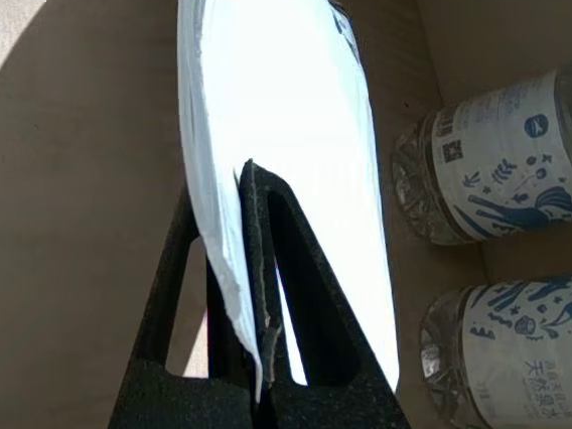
[request] What's the camera's distance to point (425, 221)?
(A) 33.9 cm (B) 21.0 cm
[reply] (A) 33.9 cm
[request] What's the camera's distance to point (32, 221)?
(A) 29.2 cm (B) 18.1 cm
[reply] (B) 18.1 cm
[request] What's the camera's distance to point (222, 70)?
(A) 20.7 cm (B) 7.2 cm (C) 4.3 cm (D) 12.2 cm
[reply] (D) 12.2 cm
[request] What's the camera's distance to point (429, 257)?
(A) 35.2 cm (B) 56.5 cm
[reply] (A) 35.2 cm
